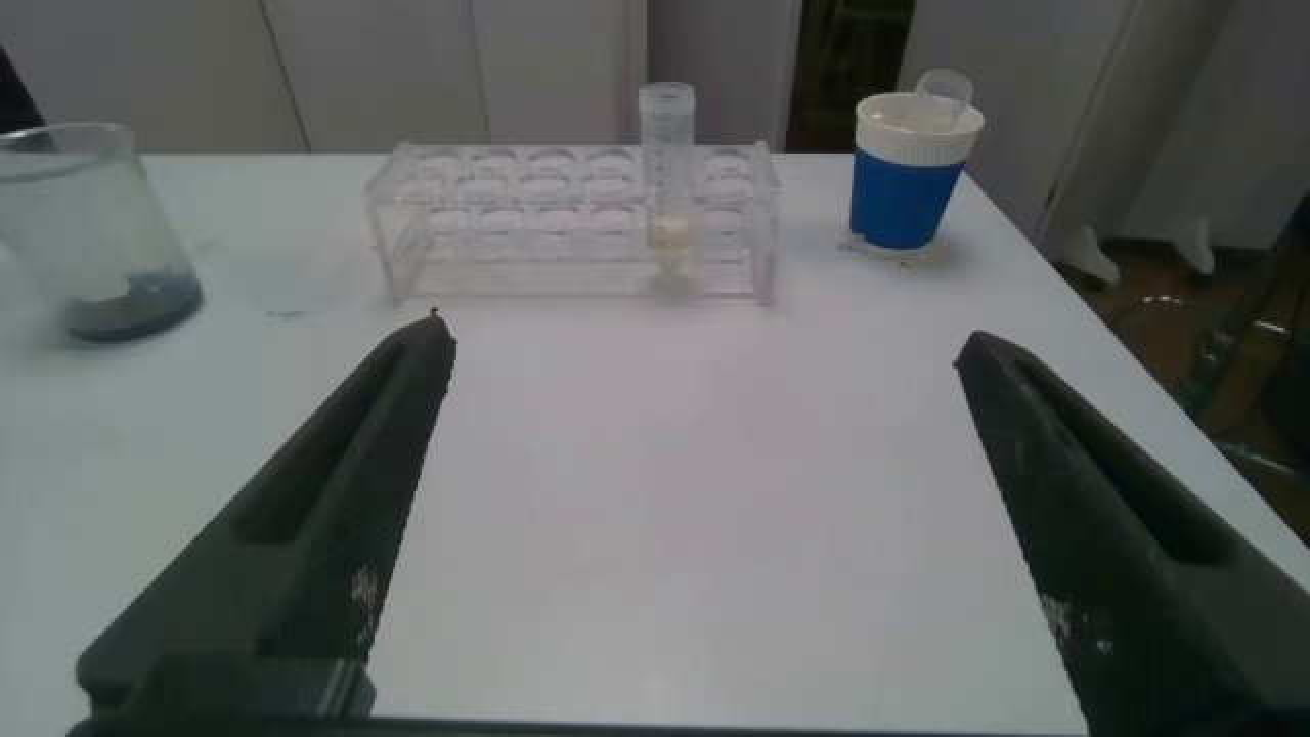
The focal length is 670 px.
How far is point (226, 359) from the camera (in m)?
0.37
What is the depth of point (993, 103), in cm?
144.2
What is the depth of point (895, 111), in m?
0.44
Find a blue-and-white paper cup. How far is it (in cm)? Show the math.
Pixel: (907, 160)
Endpoints: (888, 252), (922, 102)
Size in pixels = sqrt((922 - 888)^2 + (252 - 102)^2) = 154 px
Physical size ≈ 9.9 cm
Distance from the camera = focal length * physical size / size in pixels = 670 * 9.9 / 154 = 43.1 cm
